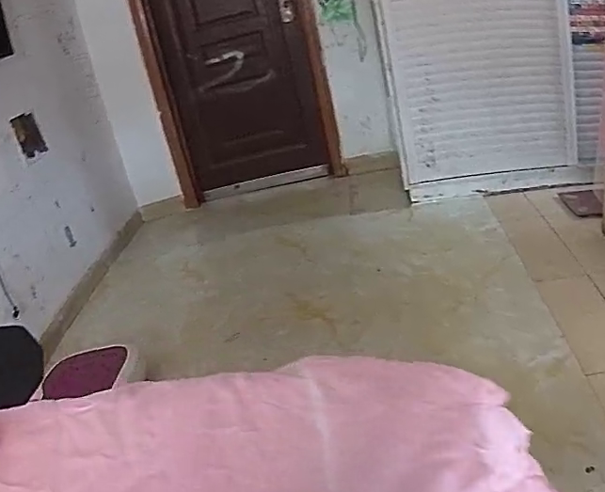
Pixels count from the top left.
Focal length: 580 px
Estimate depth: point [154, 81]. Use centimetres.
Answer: It's 292.9 cm away.
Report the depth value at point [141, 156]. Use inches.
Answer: Maybe 122.4 in.
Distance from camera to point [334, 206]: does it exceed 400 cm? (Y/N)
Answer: N
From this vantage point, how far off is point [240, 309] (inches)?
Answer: Depth: 79.5 in.
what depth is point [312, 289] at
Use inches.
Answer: About 79.6 in.
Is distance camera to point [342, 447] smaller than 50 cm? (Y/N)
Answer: Y
